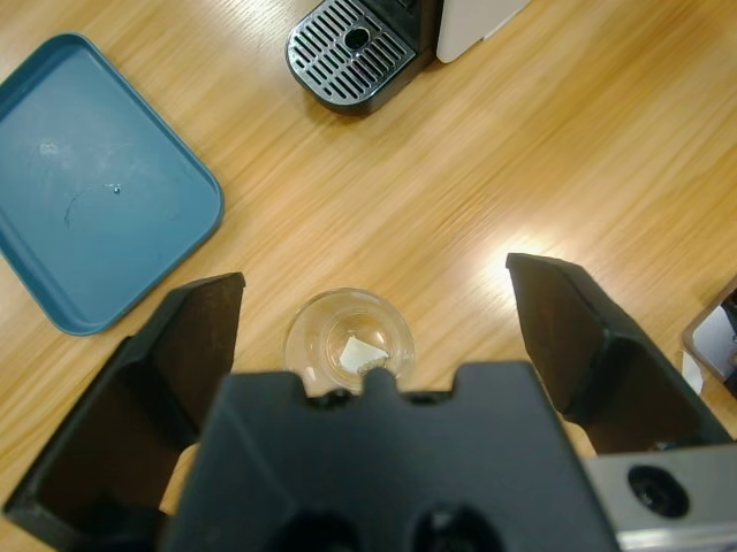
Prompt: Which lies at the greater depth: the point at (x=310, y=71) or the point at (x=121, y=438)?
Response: The point at (x=310, y=71).

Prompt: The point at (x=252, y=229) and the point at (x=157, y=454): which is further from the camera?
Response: The point at (x=252, y=229).

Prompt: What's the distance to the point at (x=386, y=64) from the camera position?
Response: About 24.9 centimeters.

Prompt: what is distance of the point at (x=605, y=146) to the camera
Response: About 26.3 centimeters.

